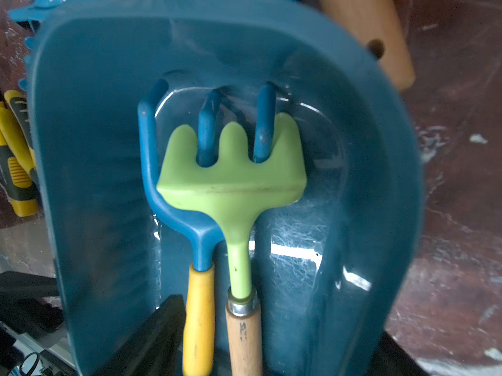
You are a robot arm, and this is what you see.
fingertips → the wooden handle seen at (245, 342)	5.9 centimetres
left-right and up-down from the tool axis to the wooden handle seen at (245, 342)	left 0.8 centimetres, down 5.6 centimetres
